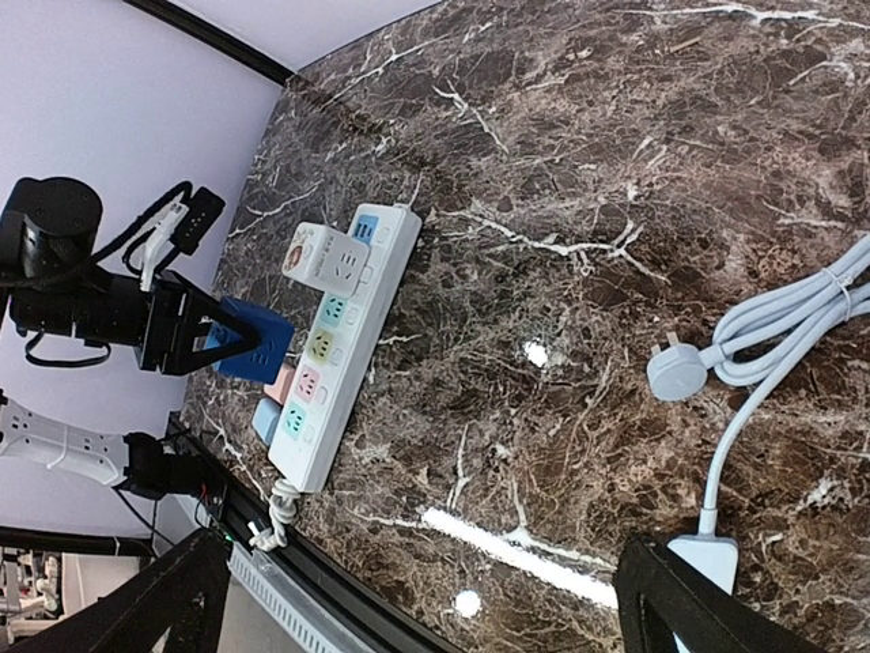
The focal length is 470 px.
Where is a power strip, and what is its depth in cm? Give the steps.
Position in the image: (345, 329)
Opposite edges: (289, 481), (392, 207)
Size in pixels = √((392 - 289)² + (481 - 207)²) = 293 px
Actual size ≈ 29.7 cm
Depth = focal length × actual size / size in pixels = 470 × 29.7 / 293 = 47.6 cm
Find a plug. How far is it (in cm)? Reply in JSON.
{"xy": [674, 370], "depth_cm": 24.2}
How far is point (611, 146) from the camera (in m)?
0.334
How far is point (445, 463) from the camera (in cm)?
37.2
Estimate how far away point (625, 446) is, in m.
0.279
